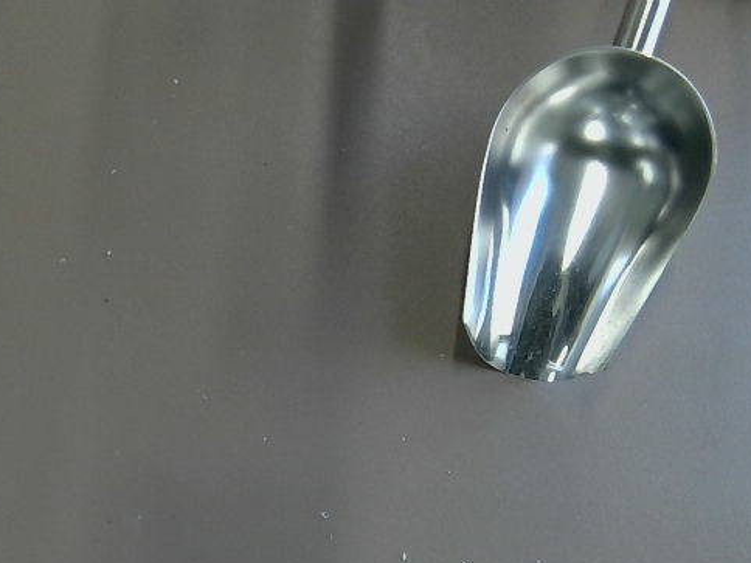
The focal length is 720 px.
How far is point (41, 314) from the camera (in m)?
0.36
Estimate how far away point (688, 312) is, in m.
0.34
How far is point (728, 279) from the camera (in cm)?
34.3
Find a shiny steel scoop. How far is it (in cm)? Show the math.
Position in the image: (584, 216)
Opposite edges: (485, 362), (657, 58)
Span in the image = √((657 − 485)² + (362 − 58)²) = 349 px
Physical span ≈ 14.8 cm
Distance = focal length × physical span ÷ span in the image = 720 × 14.8 ÷ 349 = 30.5 cm
